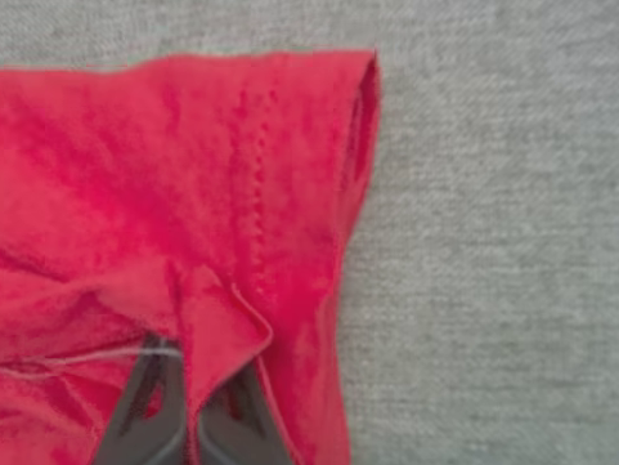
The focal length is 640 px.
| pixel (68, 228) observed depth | 10.2 cm. |
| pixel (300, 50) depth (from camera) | 11.0 cm. |
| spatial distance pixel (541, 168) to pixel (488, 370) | 3.0 cm. |
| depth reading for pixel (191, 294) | 9.5 cm. |
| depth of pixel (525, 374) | 9.7 cm. |
